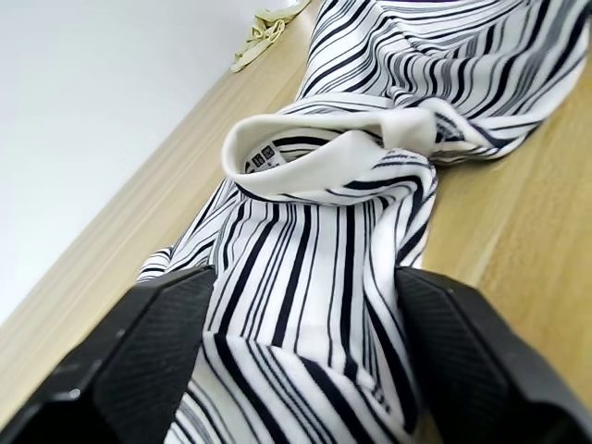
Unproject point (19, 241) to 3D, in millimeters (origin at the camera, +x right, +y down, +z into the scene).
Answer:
(-486, 5, 481)

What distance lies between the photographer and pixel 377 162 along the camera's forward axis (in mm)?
108

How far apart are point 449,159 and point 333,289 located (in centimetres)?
7.1

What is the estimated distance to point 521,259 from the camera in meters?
0.089

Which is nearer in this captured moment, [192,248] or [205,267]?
[205,267]

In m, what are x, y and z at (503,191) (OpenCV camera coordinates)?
(0.074, -0.017, 0.102)

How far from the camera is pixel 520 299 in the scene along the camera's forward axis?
3.30 inches

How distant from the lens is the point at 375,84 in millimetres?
172

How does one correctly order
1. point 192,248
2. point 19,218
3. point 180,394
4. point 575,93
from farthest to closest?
point 19,218, point 192,248, point 575,93, point 180,394

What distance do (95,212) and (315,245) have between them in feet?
1.981

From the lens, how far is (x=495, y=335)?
0.186 ft

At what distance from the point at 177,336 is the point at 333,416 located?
4.9cm

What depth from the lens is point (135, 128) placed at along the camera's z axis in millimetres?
615

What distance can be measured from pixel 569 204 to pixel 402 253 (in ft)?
0.177

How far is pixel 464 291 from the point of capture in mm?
69

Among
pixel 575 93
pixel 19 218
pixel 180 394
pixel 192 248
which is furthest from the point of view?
pixel 19 218

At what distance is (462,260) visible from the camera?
0.098m

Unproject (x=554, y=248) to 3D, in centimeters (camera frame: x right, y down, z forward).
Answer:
(7.8, 0.3, 8.5)

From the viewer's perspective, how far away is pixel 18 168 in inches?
18.78

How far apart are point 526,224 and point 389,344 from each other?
6.2 centimetres

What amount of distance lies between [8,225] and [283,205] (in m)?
0.591

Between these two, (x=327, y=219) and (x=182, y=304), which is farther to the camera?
(x=327, y=219)

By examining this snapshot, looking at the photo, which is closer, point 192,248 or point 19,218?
point 192,248
